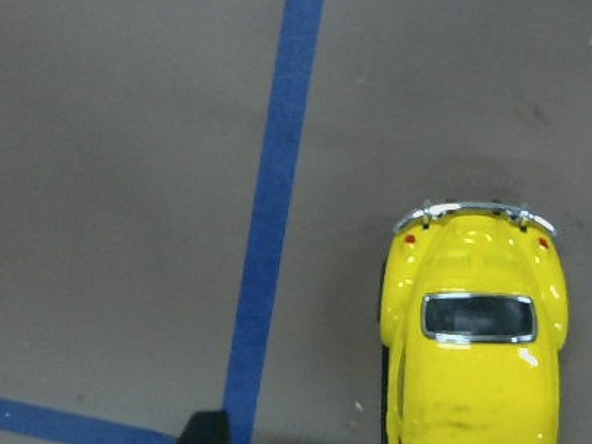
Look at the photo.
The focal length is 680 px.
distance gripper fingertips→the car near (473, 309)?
2.9cm
